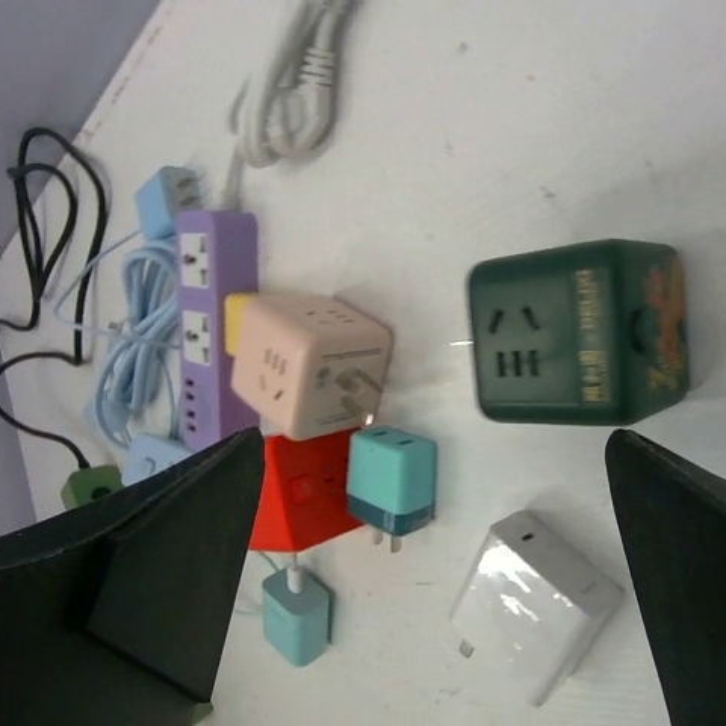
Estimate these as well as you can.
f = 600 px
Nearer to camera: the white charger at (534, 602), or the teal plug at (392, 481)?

the white charger

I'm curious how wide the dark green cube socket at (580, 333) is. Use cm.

7.3 cm

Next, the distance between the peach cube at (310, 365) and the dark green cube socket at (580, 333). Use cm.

13.7 cm

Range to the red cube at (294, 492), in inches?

11.5 in

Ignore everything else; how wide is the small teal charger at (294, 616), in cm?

4.4 cm

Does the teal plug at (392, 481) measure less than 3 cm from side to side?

no

